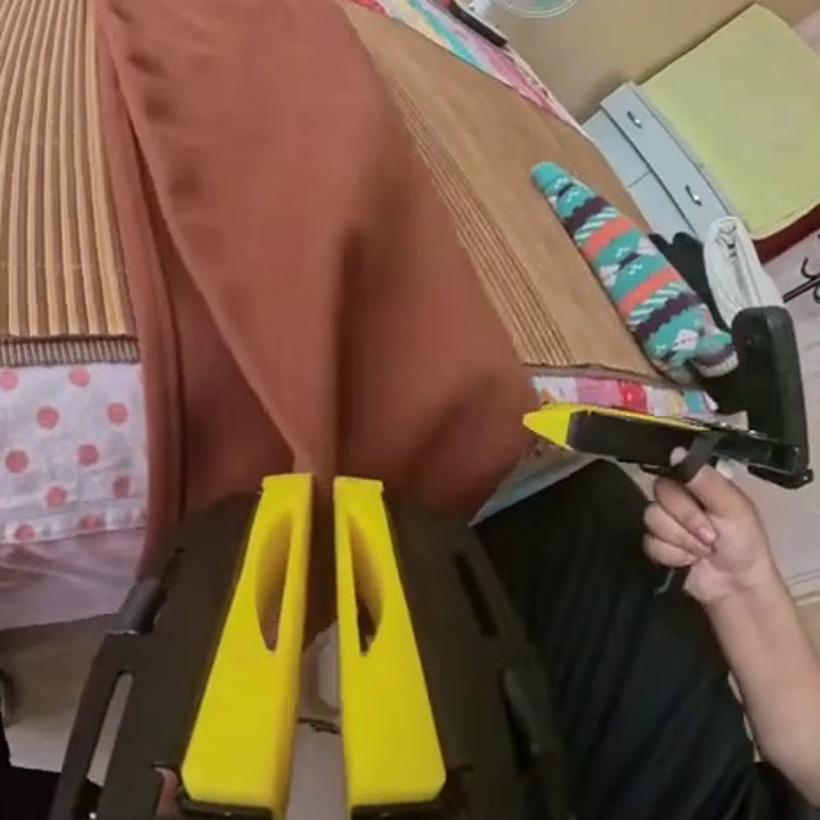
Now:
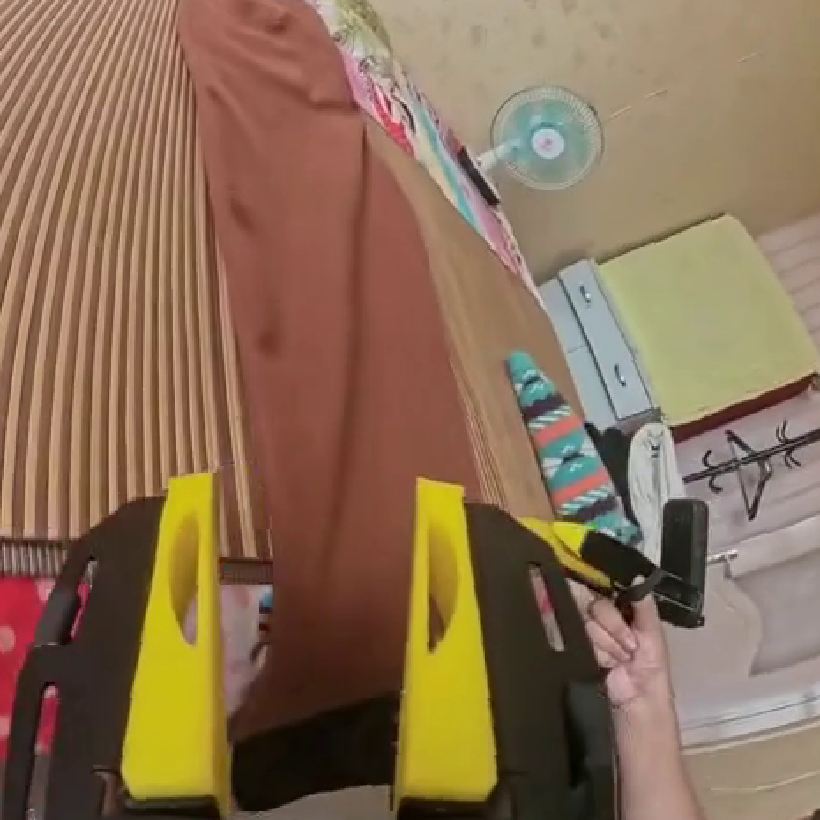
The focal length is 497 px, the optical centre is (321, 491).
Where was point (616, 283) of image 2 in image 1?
[663, 100]
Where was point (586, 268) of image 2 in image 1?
[628, 93]
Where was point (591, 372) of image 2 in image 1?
[661, 198]
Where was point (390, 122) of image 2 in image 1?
out of view
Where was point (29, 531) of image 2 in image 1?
out of view
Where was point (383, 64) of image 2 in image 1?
out of view
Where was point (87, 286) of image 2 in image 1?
out of view
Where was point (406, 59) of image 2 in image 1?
out of view
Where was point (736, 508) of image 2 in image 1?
out of view
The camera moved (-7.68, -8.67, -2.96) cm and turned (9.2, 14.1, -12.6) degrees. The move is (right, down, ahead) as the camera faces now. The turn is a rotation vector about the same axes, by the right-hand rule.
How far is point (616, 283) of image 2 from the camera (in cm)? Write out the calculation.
Same point in image 1: (663, 100)
Lens distortion: too large to triangulate
Depth: about 219.2 cm
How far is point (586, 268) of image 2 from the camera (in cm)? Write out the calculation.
Same point in image 1: (628, 93)
Lens distortion: too large to triangulate
Depth: about 218.1 cm
